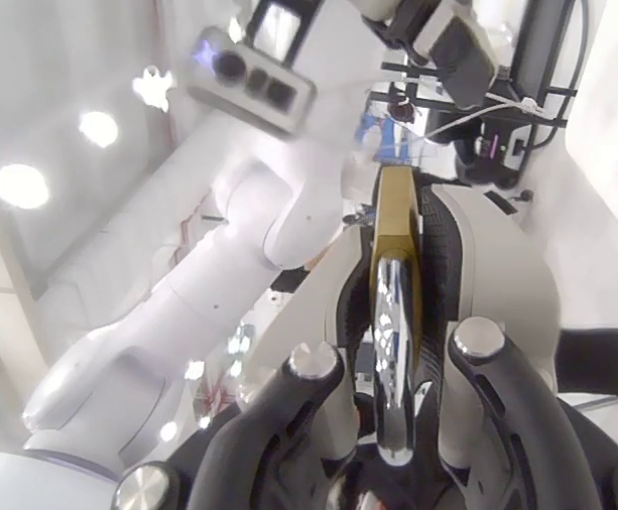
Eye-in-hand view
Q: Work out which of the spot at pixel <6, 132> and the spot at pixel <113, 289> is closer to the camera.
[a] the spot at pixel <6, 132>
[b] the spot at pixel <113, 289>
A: [a]
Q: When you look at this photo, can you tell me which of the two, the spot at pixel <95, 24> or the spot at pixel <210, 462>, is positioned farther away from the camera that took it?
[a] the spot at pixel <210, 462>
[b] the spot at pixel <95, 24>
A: [b]
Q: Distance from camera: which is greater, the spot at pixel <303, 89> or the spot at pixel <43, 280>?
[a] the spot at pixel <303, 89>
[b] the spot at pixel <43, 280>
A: [b]
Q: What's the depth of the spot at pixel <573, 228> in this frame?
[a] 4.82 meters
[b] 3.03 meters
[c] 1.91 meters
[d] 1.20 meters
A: [c]
